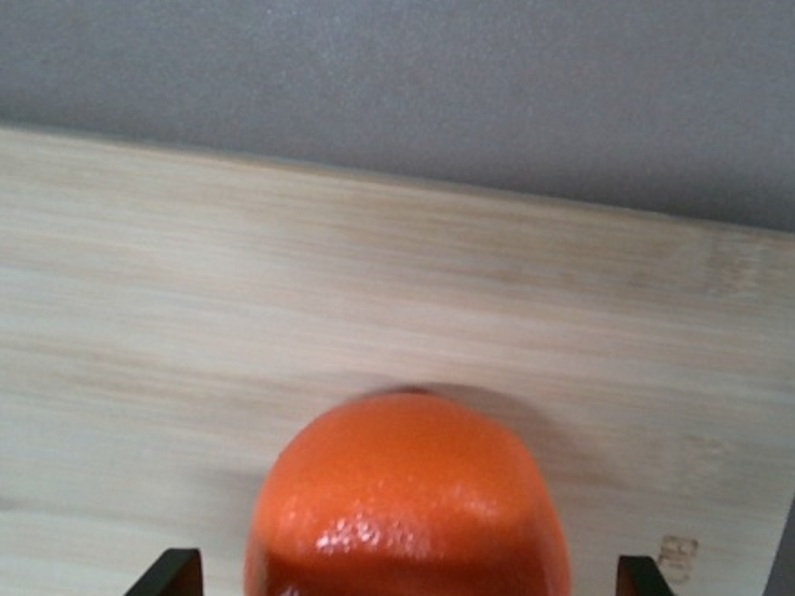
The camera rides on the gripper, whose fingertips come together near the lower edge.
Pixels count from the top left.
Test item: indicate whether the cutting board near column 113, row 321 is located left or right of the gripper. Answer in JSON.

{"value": "left"}

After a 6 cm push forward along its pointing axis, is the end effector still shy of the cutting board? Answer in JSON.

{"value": false}

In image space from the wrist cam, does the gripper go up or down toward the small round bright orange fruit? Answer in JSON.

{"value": "up"}

